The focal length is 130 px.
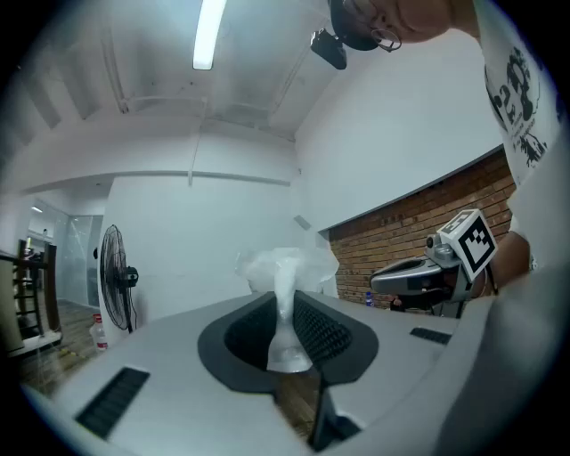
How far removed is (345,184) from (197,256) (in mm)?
1761

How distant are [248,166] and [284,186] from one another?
0.59 m

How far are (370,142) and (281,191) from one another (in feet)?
4.20

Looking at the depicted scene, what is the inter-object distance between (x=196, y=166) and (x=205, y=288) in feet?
4.69

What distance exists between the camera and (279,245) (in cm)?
166.4

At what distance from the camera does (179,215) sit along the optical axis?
125.6 cm

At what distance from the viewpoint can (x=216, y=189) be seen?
4.999 ft

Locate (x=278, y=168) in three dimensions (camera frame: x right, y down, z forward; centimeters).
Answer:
(-11.3, -87.3, 194.0)

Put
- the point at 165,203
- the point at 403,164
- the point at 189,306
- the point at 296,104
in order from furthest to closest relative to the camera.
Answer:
the point at 296,104 > the point at 165,203 > the point at 189,306 > the point at 403,164

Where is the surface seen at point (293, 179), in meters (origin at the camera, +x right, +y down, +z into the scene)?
(0.118, -0.723, 2.002)

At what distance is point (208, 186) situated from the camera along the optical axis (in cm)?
148.9

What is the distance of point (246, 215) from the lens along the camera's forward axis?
1.60m

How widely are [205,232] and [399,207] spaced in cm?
193.4

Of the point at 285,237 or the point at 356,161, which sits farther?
the point at 285,237

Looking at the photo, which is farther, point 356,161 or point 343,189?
point 343,189

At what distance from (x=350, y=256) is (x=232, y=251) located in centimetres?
135.5

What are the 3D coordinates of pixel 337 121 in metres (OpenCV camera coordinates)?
(0.673, -1.355, 1.413)

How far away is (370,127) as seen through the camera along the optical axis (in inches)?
41.34

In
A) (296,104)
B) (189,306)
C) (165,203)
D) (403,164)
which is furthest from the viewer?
(296,104)

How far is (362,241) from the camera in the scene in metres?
1.35

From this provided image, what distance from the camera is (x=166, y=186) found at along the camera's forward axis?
1.25m

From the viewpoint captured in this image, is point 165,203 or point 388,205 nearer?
point 388,205

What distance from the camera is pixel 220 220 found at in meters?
1.44
